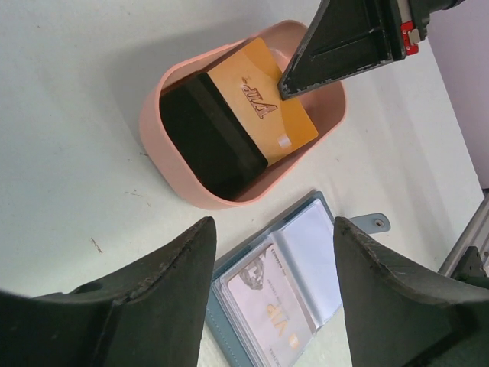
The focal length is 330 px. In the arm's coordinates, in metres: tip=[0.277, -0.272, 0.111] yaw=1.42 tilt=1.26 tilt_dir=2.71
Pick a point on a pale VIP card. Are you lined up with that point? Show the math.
Pale VIP card: pixel (260, 290)
Where the gripper would land if lowered straight down: (179, 242)
Error right in the picture ≈ 0.062 m
Error up in the picture ≈ -0.033 m
Picture right, in the arm's axes = (cos(yaw), sin(yaw)) = (cos(1.42), sin(1.42)) = (0.150, 0.989)
Picture up, in the arm's axes = (-sin(yaw), cos(yaw)) = (-0.989, 0.150)
Move = error right * picture right + error up * picture up = 0.062 * (0.150, 0.989) + (-0.033) * (-0.989, 0.150) = (0.042, 0.056) m
New position = tip + move = (0.277, -0.272) + (0.042, 0.056) = (0.319, -0.216) m
Length of the move = sqrt(0.042^2 + 0.056^2) = 0.070 m
Lined up (within 0.02 m)? 0.070 >= 0.02, so no
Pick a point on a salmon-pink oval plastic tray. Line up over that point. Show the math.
Salmon-pink oval plastic tray: pixel (324, 101)
Where the gripper would land if lowered straight down: (179, 242)
Error right in the picture ≈ 0.128 m
Error up in the picture ≈ 0.143 m
Picture right, in the arm's axes = (cos(yaw), sin(yaw)) = (cos(1.42), sin(1.42)) = (0.150, 0.989)
Picture up, in the arm's axes = (-sin(yaw), cos(yaw)) = (-0.989, 0.150)
Move = error right * picture right + error up * picture up = 0.128 * (0.150, 0.989) + 0.143 * (-0.989, 0.150) = (-0.122, 0.148) m
New position = tip + move = (0.277, -0.272) + (-0.122, 0.148) = (0.155, -0.124) m
Length of the move = sqrt((-0.122)^2 + 0.148^2) = 0.192 m
Lined up to begin with (within 0.02 m)? 0.192 >= 0.02, so no
